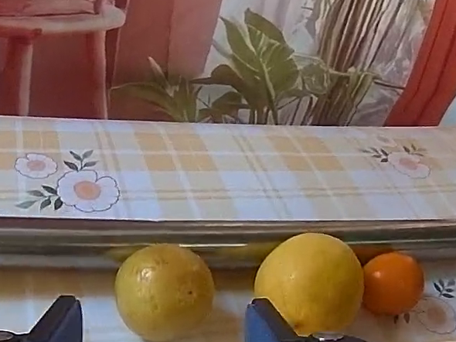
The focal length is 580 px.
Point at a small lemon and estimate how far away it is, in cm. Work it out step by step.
Location: (164, 286)
Edge pixels: (118, 309), (209, 272)
Span in pixels = √((209 - 118)² + (309 - 272)²) = 98 px
Actual span ≈ 4.4 cm
Distance = focal length × actual span / span in pixels = 580 × 4.4 / 98 = 26.0 cm
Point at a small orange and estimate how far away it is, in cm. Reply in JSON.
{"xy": [392, 276], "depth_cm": 30.0}
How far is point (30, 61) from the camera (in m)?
0.68
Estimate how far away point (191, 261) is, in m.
0.26
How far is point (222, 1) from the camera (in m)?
0.67
